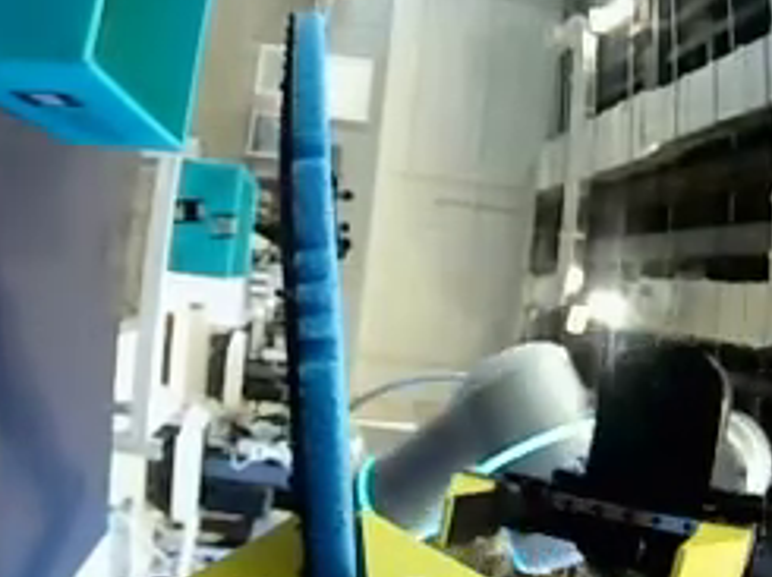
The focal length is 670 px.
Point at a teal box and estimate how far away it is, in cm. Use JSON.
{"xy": [218, 190], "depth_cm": 161.5}
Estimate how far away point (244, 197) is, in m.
1.686
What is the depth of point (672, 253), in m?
5.813
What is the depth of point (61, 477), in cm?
82.1
